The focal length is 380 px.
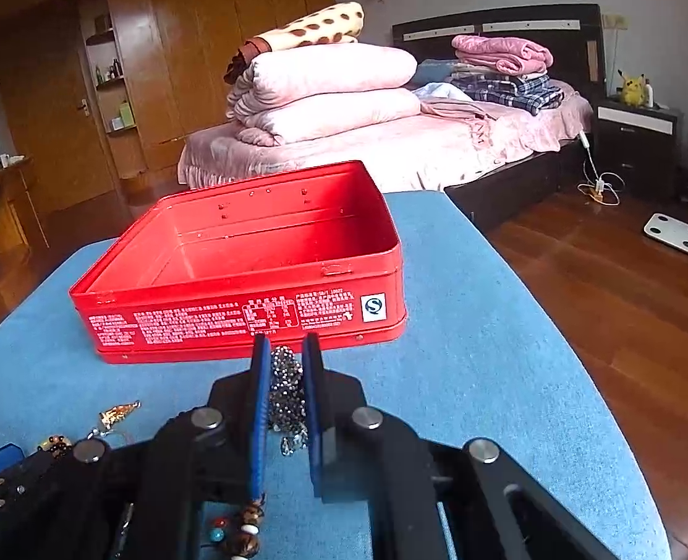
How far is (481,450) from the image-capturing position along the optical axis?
0.235ft

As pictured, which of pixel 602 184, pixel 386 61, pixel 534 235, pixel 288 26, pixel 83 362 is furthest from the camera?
pixel 602 184

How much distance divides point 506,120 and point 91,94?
3621mm

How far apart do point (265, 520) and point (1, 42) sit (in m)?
4.452

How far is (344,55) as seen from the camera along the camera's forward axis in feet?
3.756

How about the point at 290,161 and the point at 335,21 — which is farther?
the point at 335,21

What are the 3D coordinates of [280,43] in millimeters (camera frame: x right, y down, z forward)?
(-182, -765, 1051)

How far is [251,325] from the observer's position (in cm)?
24.6

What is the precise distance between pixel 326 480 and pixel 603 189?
2.113 m

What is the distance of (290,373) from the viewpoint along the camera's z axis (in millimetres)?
124

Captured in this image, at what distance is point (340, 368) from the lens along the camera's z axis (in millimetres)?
243

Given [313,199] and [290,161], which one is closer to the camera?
[313,199]

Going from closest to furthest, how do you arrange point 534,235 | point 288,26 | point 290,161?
point 290,161 → point 288,26 → point 534,235

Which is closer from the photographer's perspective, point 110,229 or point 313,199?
point 313,199

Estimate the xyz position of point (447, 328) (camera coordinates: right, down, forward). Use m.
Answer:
(0.074, 0.035, 0.263)

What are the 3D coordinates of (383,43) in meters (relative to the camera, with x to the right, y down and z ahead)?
(0.450, -2.200, 3.085)

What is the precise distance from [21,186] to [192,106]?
1862 mm

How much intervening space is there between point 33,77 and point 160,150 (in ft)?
5.481

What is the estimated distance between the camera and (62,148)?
112.31 inches

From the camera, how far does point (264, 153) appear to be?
3.715 feet

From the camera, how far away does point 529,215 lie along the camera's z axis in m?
1.578

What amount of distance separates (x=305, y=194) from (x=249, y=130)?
1004mm

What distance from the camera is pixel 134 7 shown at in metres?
2.322
